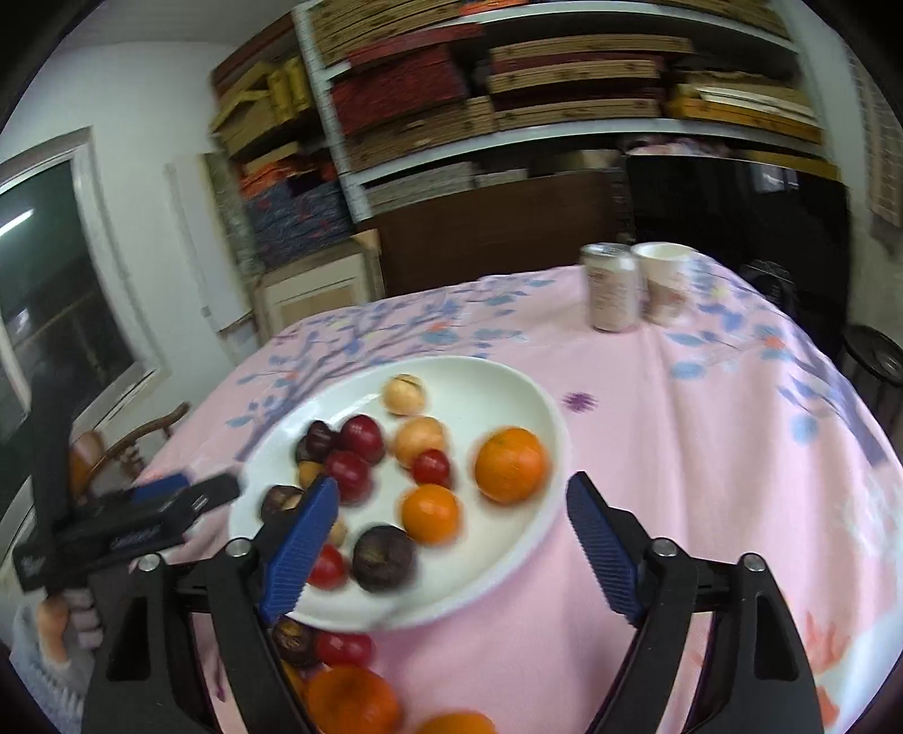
If the paper cup slid steadily rightward across the picture while the smaller orange fruit seen at (430, 513) stayed put, would their side-to-side gap shrink at first?
no
After a top-bottom mirror of this image, would the paper cup sit in the left or right half?
right
If an ultrasonic sensor beside the lens pinged both, which echo would return last: the paper cup or the red tomato seen at (333, 648)?
the paper cup
In pixel coordinates where y counts downward from the top row, which of the paper cup or the smaller orange fruit seen at (430, 513) has the smaller y value?
the paper cup
If a horizontal line sweeps up the photo from its bottom edge, which would it touch first, the paper cup or the smaller orange fruit seen at (430, 513)?
the smaller orange fruit
